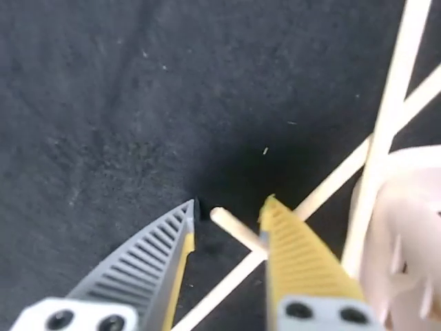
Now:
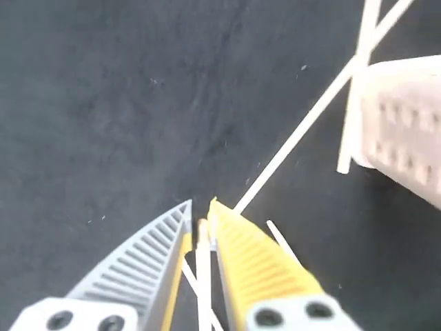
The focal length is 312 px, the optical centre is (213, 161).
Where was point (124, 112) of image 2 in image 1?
out of view
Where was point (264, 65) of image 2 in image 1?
[191, 148]
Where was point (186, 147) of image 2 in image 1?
[67, 268]
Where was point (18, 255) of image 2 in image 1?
out of view
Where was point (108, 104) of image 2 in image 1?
out of view
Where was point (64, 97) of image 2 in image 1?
out of view
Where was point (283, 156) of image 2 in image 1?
[236, 283]
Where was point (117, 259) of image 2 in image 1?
on the gripper
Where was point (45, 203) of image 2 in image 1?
out of view
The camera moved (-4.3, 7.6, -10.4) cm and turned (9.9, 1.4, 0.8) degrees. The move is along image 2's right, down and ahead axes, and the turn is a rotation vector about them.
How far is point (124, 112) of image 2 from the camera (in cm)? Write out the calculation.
In image 1: out of view, so can't triangulate
Depth by eye ≈ 21.5 cm
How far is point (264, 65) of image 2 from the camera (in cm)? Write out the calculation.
In image 1: (191, 148)
Lens distortion: small
With the camera's turn undone = (191, 148) rotated by (-9.9, -1.4, -0.8) degrees = (183, 203)
Shift in y = 203 − 65 = 138 px
Pixels from centre = 203 − 161 = 42 px
Depth = (focal length × move down − pixels from centre × move ahead) ÷ shift = (312 × 7.6 − 42 × (-10.4)) ÷ 138 = (2371.2 − (-436.8)) ÷ 138 = 2808 ÷ 138 = 20.3 cm
